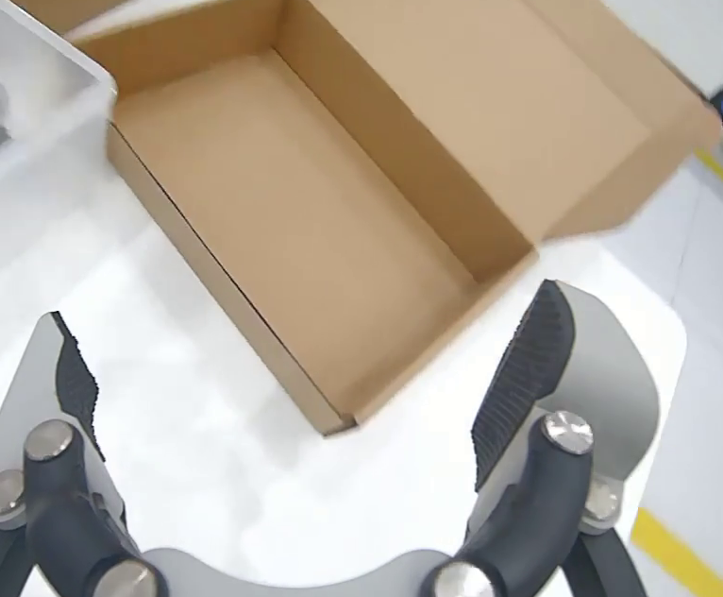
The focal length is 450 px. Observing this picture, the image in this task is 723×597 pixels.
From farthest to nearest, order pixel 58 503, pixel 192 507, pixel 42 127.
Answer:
pixel 192 507 > pixel 42 127 > pixel 58 503

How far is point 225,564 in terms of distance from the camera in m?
0.27

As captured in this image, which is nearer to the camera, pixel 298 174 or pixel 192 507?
pixel 192 507

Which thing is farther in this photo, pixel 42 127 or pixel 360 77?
pixel 360 77

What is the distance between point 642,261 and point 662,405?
1.04 m

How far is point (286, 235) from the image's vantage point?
34.9 cm

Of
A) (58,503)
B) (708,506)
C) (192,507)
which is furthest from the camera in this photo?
(708,506)

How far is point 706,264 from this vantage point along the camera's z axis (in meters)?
1.41

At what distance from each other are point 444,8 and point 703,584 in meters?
1.33

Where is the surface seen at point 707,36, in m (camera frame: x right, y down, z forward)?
(1.163, -0.868, 1.482)

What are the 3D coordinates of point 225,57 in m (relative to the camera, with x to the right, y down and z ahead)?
(-0.121, -0.211, 0.373)

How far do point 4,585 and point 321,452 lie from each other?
0.24 m

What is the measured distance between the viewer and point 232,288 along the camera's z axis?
271 mm

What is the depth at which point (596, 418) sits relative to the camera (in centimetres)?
8.5

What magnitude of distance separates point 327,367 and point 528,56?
328 mm

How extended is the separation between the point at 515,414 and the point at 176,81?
1.253ft

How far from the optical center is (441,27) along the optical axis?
15.12 inches

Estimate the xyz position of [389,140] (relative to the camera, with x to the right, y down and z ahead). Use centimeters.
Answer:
(2.3, -13.3, 38.4)

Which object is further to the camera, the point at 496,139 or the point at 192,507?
the point at 496,139

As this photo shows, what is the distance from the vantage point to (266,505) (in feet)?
0.93

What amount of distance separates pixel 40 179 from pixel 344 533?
279 millimetres

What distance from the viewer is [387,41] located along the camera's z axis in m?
0.36

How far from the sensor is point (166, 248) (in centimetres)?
31.2
